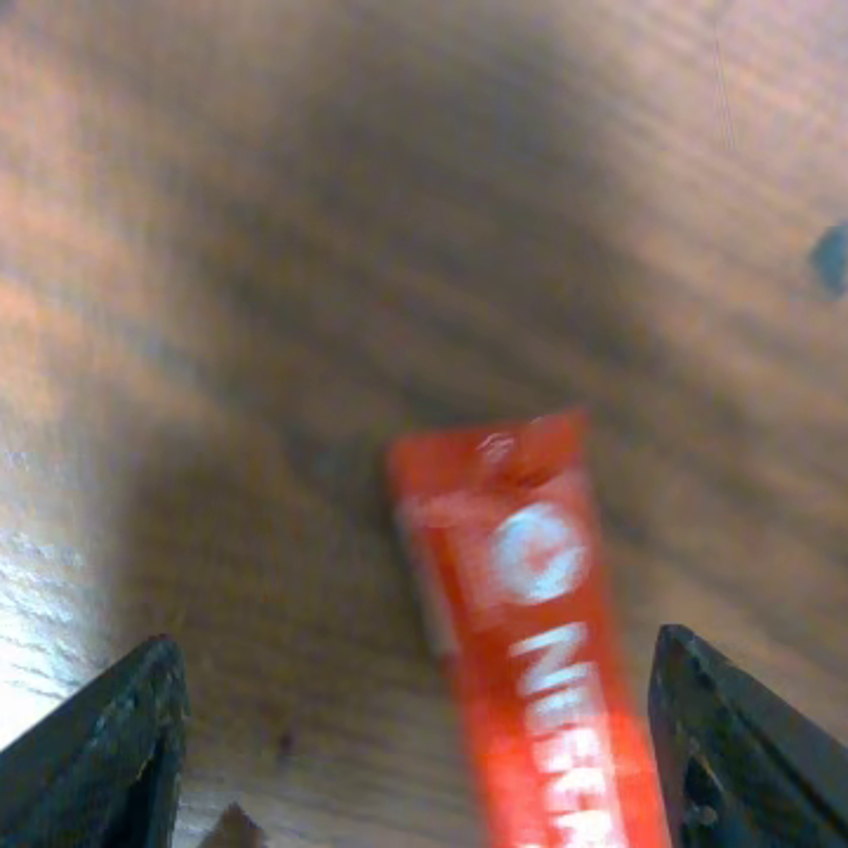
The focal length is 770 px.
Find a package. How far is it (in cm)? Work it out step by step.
Position in the image: (488, 481)
Edges: (447, 660), (613, 625)
Span in the image = √((613 − 447)² + (660 − 625)²) = 170 px
Physical span ≈ 3.0 cm
Distance = focal length × physical span ÷ span in the image = 770 × 3.0 ÷ 170 = 13.6 cm
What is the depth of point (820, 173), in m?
0.163
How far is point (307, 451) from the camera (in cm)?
12.6
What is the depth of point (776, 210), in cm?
15.8
